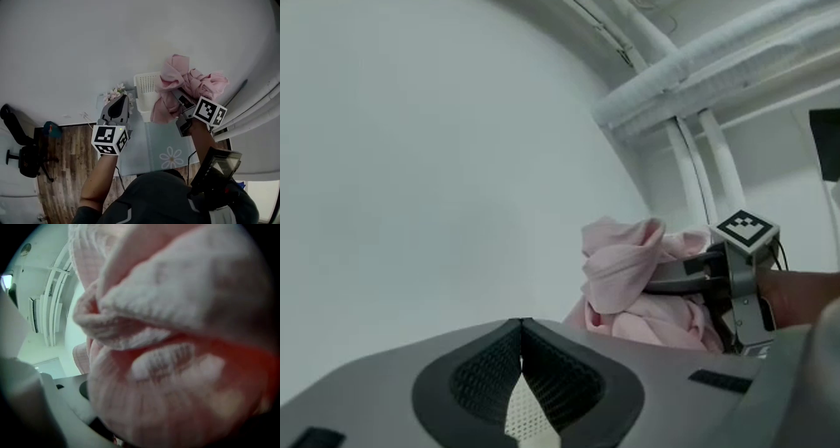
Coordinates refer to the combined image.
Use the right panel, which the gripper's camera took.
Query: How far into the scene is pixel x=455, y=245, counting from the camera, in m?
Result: 0.367
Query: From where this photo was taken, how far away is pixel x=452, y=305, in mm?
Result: 335
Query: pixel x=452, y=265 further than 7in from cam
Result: Yes.
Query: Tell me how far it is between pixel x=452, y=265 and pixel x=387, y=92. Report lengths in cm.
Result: 48.0
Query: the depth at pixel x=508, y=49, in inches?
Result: 24.9
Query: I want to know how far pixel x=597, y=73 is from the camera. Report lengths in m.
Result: 1.224
